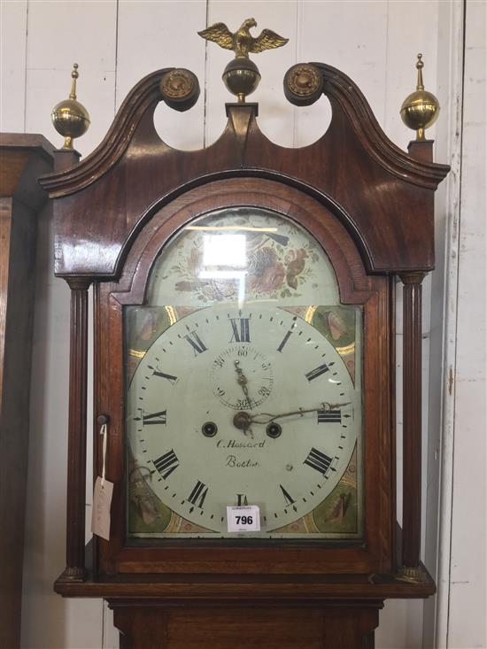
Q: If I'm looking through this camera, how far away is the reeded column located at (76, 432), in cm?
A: 113.0
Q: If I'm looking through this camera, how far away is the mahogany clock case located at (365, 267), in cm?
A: 112.8
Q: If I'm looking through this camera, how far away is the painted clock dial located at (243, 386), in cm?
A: 114.4
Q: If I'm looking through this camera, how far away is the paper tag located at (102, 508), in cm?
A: 111.6
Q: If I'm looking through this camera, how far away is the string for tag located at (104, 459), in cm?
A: 112.8
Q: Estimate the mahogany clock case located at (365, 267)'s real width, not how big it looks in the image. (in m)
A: 0.423
